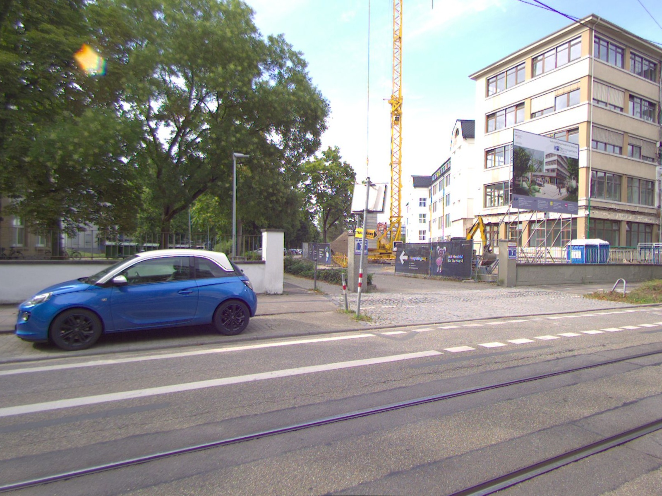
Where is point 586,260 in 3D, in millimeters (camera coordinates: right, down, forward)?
(12910, 593, 19683)

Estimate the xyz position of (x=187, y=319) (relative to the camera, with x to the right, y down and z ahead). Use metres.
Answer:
(-2.44, 1.17, 7.15)

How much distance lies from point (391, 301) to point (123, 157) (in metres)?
11.8

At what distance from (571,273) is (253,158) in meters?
15.9

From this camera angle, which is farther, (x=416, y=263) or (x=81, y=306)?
(x=416, y=263)

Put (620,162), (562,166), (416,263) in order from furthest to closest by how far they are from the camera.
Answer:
1. (620,162)
2. (416,263)
3. (562,166)

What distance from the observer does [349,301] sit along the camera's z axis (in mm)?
11075

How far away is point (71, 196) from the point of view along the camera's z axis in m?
17.2

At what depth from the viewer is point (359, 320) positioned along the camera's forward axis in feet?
29.4

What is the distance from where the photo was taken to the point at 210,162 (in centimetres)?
1691

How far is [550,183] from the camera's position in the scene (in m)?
19.3

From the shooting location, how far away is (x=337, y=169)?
144ft

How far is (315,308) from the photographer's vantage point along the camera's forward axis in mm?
10089

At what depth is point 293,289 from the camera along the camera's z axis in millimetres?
13110

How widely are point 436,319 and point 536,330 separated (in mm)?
2252

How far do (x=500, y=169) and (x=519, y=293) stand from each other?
31.7m

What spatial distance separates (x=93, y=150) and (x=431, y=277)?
15.3 m

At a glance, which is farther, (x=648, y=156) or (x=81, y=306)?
(x=648, y=156)

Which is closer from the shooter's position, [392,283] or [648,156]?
[392,283]

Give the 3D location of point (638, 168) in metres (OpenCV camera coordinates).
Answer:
(30.02, -7.46, 37.85)

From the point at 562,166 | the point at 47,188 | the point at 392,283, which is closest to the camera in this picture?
the point at 392,283

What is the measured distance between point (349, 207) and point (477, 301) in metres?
5.47

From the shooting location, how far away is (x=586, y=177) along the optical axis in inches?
1340
